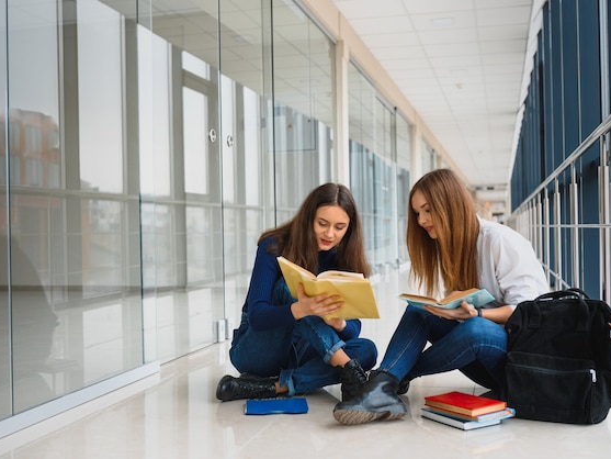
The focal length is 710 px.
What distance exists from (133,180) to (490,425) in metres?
1.92

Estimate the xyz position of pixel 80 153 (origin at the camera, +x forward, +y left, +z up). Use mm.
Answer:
(2877, 904, 307)

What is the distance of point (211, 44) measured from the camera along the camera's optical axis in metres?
4.33

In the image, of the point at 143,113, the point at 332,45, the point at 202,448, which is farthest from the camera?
the point at 332,45

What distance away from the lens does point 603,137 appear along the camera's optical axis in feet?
8.85

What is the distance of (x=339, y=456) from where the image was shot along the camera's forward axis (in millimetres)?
2020

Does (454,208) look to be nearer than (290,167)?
Yes

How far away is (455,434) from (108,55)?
83.2 inches

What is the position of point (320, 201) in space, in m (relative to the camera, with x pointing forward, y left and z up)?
(2.59, -0.06, 0.10)

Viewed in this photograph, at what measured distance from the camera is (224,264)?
440cm

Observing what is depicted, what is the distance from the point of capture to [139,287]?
3.32 m

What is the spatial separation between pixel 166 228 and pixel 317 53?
3.63 m

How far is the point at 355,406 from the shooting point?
2276mm

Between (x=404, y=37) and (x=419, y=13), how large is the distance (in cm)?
94

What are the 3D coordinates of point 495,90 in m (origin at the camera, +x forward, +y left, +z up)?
(11.20, -3.01, 2.20)

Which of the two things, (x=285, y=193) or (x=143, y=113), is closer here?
(x=143, y=113)

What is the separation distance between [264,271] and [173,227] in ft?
4.58

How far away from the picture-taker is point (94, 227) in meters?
2.97

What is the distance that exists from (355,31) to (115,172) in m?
5.39

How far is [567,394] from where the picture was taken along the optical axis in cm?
222

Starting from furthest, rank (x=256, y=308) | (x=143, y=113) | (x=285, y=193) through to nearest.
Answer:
(x=285, y=193)
(x=143, y=113)
(x=256, y=308)

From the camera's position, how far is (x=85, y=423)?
98.4 inches
